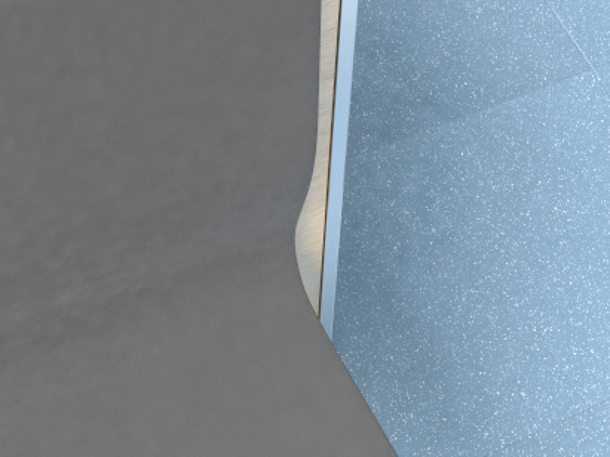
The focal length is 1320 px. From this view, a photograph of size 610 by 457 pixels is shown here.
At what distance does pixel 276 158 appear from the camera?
1374mm

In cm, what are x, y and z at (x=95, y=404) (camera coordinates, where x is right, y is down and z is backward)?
(-23, 20, -147)

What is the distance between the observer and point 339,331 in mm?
1988

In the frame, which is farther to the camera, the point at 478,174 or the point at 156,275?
the point at 478,174

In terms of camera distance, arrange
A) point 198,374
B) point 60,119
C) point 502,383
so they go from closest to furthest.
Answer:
1. point 60,119
2. point 198,374
3. point 502,383

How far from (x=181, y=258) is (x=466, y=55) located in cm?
95

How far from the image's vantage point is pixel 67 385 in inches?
57.9

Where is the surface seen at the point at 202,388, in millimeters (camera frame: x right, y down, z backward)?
(-116, 179, -1505)

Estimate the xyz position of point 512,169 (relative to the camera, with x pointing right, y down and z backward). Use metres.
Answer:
(0.33, -0.10, -2.17)

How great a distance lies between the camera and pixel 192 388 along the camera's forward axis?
150 cm

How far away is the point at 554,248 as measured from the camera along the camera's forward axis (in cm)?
212

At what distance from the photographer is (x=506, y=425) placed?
78.1 inches

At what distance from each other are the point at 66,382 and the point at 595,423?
0.88 metres

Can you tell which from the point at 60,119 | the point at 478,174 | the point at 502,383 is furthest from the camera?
the point at 478,174

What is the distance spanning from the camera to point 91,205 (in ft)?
4.20

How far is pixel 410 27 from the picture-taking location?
224cm

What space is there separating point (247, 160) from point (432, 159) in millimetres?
835

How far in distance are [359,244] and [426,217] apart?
12 centimetres

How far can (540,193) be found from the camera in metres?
2.16

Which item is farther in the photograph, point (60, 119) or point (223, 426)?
point (223, 426)

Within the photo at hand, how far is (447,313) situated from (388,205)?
19 centimetres

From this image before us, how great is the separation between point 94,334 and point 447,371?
693 mm
